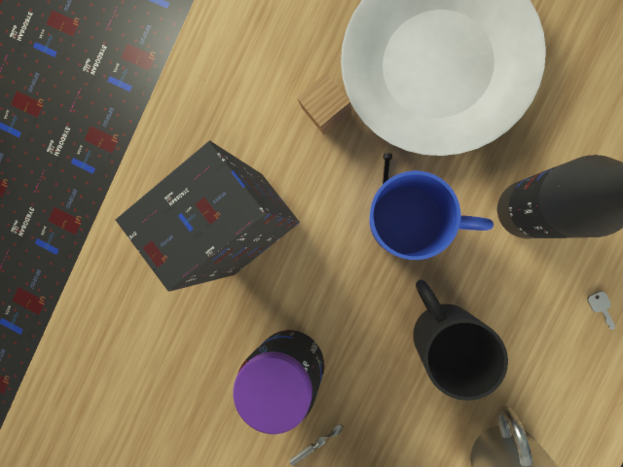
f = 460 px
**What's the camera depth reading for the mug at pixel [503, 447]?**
About 0.425 m.

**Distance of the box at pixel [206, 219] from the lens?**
About 0.332 m.

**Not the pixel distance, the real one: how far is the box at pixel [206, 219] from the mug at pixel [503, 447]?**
About 0.341 m.

